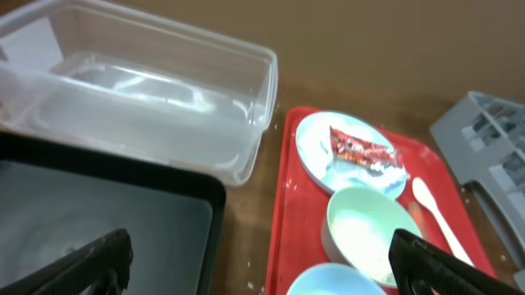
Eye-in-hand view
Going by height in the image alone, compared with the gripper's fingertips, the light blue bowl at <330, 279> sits lower.
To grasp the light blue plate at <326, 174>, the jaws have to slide right.
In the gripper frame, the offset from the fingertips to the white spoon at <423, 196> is 25cm right, 18cm down and 27cm forward.
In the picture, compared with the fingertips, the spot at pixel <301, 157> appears higher.
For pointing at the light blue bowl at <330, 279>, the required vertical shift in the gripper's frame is down.
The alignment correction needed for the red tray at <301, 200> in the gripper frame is 5cm right and 15cm down.
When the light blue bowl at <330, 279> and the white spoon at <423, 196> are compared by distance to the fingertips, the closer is the light blue bowl.
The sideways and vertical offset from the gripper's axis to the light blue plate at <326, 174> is 9cm right and 13cm down.
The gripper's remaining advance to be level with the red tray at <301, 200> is 22cm.
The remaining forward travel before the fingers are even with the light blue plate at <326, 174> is 26cm.
